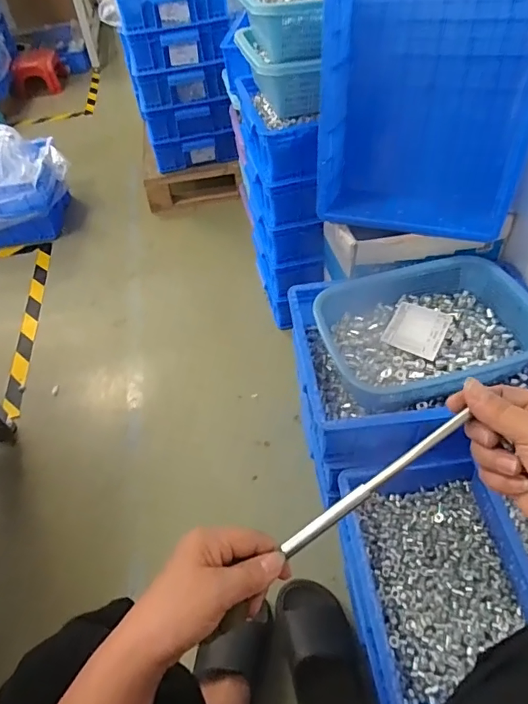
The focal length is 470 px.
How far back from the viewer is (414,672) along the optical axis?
0.628 meters

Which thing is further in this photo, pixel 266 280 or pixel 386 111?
pixel 266 280

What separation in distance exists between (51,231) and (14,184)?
0.634ft

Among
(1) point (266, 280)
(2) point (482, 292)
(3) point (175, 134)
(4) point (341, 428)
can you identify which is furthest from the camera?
(3) point (175, 134)

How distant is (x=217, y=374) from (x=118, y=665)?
2.890ft

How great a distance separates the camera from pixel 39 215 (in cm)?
148.5

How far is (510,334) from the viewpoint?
81.9cm

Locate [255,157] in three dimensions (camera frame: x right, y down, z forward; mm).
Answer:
(-19, -408, 978)

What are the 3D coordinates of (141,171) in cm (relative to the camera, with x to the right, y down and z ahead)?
(-44.0, -64.9, 166.4)

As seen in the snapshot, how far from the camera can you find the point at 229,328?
1.290 m

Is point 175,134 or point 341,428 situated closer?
point 341,428

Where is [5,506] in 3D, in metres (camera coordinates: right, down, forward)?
(-0.531, 0.317, 0.973)

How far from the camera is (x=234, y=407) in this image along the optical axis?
1.107 metres

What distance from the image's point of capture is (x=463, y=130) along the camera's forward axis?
80.0cm

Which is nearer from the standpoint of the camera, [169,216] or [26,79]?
[169,216]

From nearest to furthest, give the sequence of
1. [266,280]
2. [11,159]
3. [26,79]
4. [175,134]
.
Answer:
[266,280] → [11,159] → [175,134] → [26,79]

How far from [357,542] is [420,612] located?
13.5 cm

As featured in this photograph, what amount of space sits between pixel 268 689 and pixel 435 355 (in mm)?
573

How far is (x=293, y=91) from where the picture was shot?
86.2 cm

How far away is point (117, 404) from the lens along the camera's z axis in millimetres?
1124

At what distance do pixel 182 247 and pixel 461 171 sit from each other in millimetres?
956

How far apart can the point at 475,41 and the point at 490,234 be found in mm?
300

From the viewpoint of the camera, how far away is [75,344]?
1259mm
